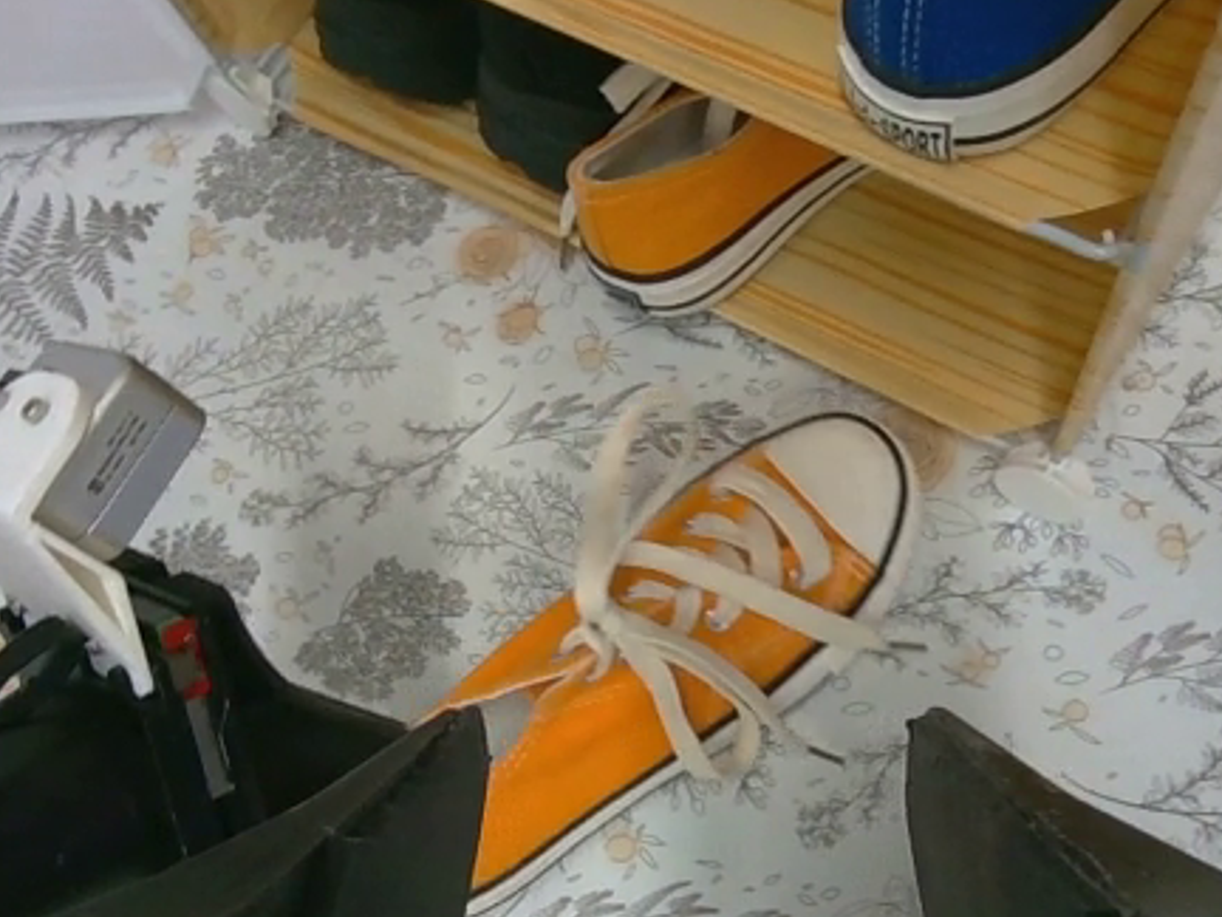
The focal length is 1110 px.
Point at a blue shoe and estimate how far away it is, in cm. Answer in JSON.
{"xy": [985, 12], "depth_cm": 26.0}
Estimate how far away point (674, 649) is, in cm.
37.0
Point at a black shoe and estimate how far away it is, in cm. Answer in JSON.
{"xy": [394, 26], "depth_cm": 45.3}
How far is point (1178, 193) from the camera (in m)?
0.254
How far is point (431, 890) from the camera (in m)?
0.122
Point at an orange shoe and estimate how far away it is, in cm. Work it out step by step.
Position in the image: (739, 587)
Edges: (541, 871), (823, 416)
Span in pixels = sqrt((823 - 541)**2 + (871 - 416)**2) = 535 px
Actual span ~ 19.7 cm
Distance from the camera = focal length * actual span / span in pixels = 1110 * 19.7 / 535 = 40.9 cm
